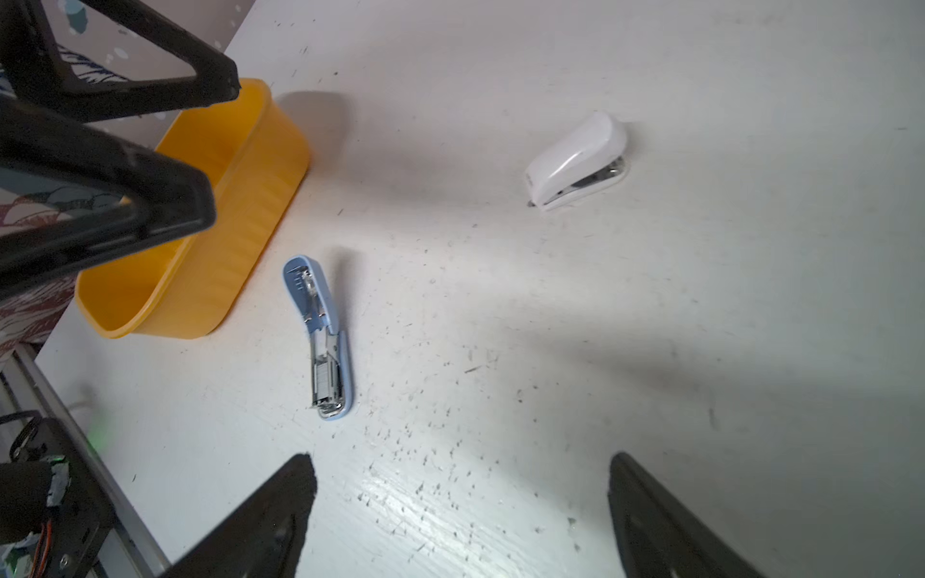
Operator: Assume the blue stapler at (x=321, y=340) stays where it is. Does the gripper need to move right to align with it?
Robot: Nope.
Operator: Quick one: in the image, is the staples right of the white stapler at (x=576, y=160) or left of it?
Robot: Left.
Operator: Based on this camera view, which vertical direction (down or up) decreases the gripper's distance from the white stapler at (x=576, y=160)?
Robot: Up.
